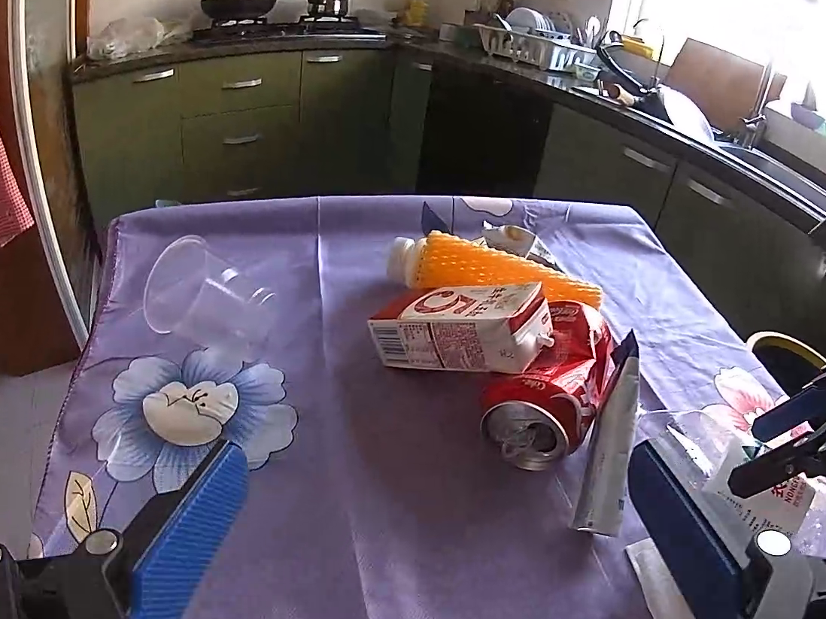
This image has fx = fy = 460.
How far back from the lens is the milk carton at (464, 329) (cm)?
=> 26.8 cm
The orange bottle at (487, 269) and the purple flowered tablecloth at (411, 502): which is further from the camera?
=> the orange bottle
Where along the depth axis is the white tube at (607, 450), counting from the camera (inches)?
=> 9.6 in
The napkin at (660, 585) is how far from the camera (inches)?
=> 8.4 in
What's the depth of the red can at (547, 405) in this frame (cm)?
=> 24.3 cm
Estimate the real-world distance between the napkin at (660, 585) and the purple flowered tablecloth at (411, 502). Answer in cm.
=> 15.5 cm
